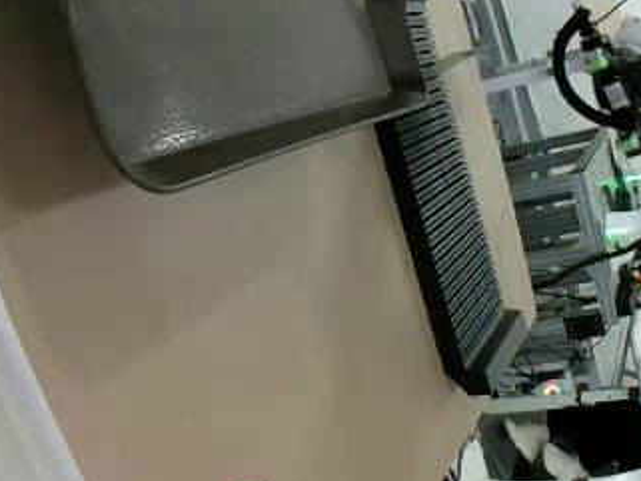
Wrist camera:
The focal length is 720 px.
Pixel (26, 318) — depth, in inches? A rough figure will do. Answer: 14 in.
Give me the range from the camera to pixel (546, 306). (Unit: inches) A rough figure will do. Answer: 108 in.
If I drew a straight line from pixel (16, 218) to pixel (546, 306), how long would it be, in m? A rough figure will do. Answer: 2.61 m.
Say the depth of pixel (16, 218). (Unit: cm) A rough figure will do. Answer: 37 cm.
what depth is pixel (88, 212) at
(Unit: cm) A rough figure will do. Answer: 41 cm.
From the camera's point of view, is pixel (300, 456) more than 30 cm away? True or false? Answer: True.
